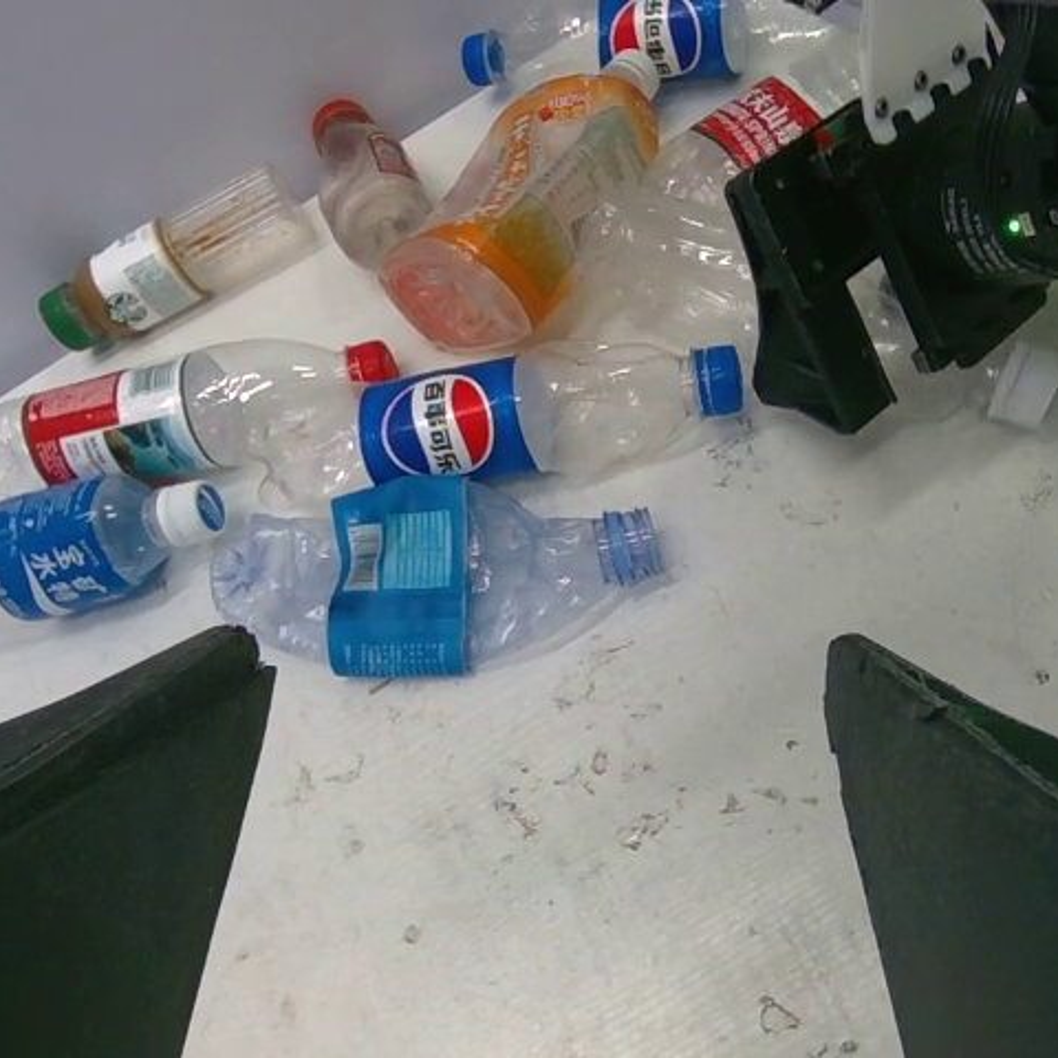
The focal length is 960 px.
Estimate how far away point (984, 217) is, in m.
0.288
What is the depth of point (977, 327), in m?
0.330
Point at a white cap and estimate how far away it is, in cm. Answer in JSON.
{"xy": [1034, 364], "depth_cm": 39.6}
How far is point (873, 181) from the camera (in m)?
0.307
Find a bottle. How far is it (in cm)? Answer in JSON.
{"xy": [16, 563], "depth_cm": 46.7}
